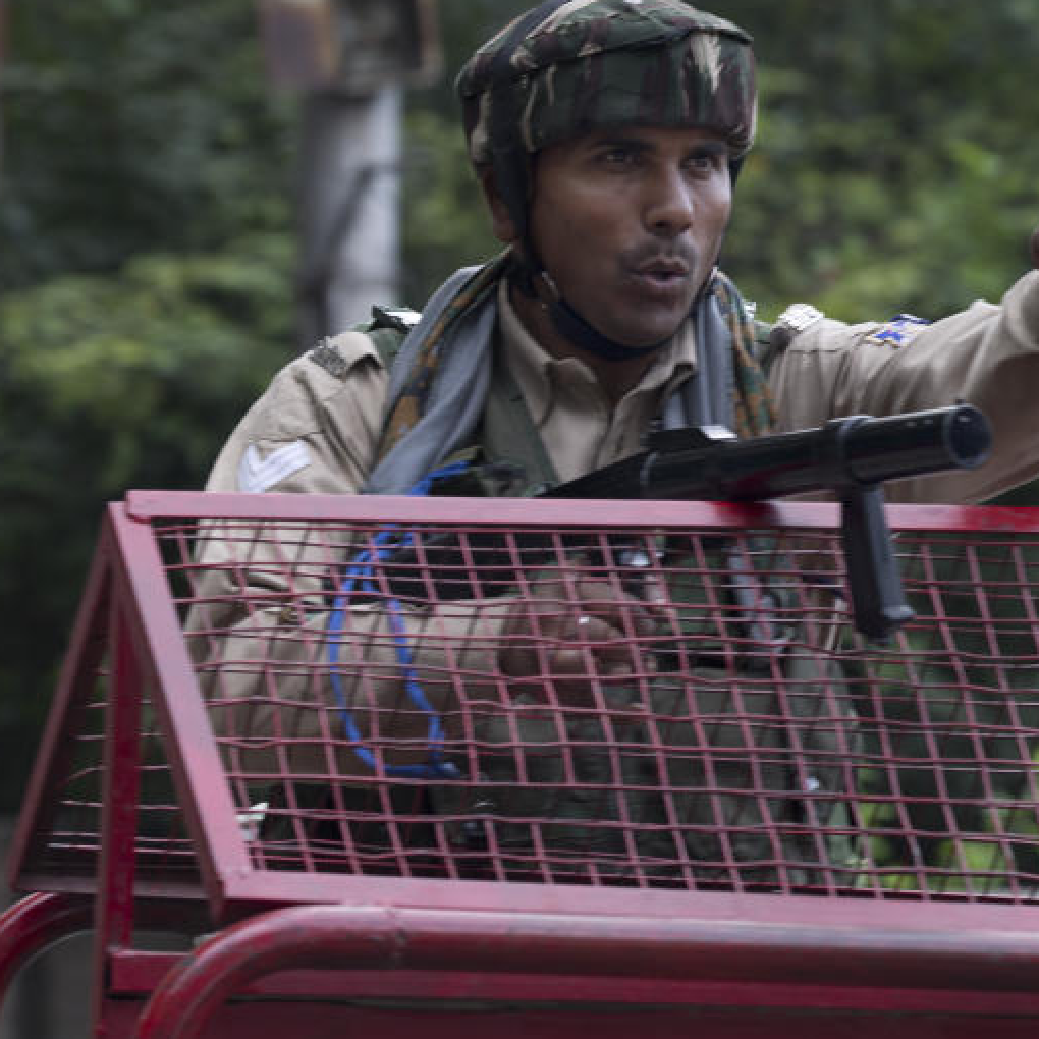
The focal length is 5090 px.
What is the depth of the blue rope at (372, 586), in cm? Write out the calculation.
Edge pixels: (433, 469), (423, 781)
Real size ≈ 29.3 cm
Size in the image = √((433 − 423)² + (781 − 469)²) = 312 px
Distance from the camera = focal length × real size / size in the image = 5090 × 29.3 / 312 = 478.0 cm
